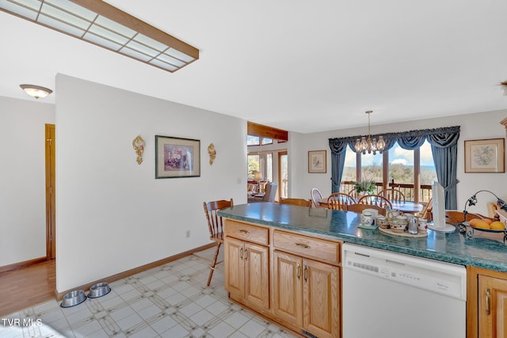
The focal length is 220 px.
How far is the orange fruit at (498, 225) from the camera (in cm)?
137.5
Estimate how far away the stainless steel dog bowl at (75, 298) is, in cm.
237.3
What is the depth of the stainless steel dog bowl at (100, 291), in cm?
252.7
